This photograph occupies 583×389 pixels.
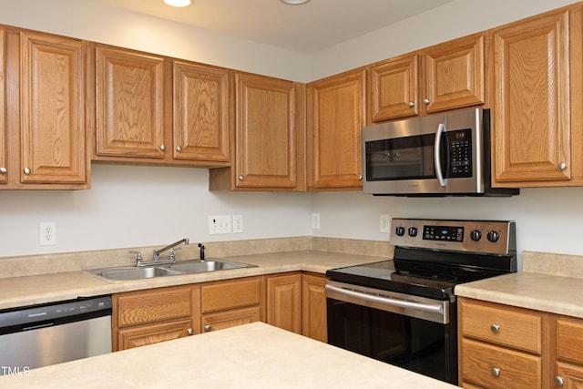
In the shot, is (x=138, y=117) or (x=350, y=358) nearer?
(x=350, y=358)

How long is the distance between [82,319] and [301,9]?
203cm

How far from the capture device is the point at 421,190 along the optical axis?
2.47 metres

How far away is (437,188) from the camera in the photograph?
2385 millimetres

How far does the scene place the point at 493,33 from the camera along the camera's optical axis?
7.32 ft

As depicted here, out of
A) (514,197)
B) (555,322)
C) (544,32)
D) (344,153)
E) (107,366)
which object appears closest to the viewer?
(107,366)

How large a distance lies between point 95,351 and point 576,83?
2.37m

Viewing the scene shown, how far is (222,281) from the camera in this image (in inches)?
100

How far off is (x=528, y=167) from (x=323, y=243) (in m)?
1.74

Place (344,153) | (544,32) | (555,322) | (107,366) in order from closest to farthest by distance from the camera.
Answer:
1. (107,366)
2. (555,322)
3. (544,32)
4. (344,153)

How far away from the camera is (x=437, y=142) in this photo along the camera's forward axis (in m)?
2.34

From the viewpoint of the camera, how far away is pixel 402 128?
2570mm

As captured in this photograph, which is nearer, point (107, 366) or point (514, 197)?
point (107, 366)

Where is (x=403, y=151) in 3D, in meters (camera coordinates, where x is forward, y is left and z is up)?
(2.57, -0.61, 0.23)

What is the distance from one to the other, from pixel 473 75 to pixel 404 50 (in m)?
0.79

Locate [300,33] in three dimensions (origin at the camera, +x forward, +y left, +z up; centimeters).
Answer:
(319, -6, 109)

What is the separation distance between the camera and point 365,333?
2.41 m

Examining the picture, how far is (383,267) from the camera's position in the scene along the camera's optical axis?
8.80ft

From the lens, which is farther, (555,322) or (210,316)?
(210,316)

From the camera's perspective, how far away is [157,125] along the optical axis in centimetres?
260

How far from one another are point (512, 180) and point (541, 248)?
1.51 ft

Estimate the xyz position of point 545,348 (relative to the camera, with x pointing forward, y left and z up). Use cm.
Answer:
(178, -95, -58)

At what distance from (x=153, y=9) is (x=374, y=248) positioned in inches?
79.5
